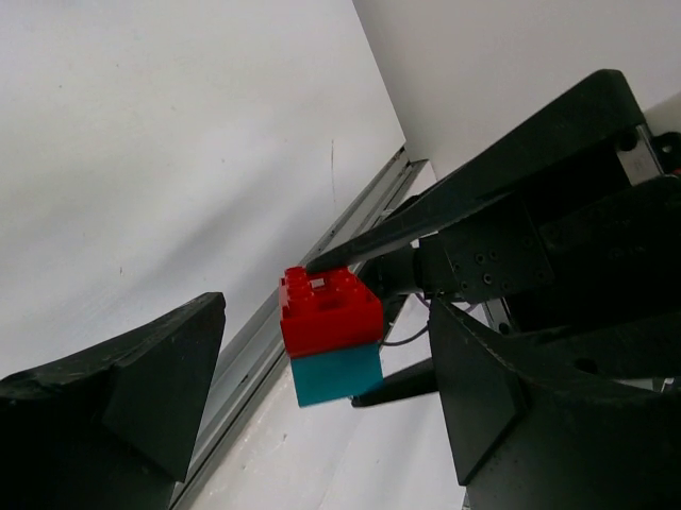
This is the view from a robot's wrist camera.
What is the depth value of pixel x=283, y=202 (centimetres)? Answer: 46.1 cm
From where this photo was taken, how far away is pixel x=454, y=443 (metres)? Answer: 0.113 m
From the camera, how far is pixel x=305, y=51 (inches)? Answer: 20.9 in
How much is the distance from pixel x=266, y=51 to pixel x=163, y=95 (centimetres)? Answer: 16.3 cm
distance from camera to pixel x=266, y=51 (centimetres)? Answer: 47.0 cm
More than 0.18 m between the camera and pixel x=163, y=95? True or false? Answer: true
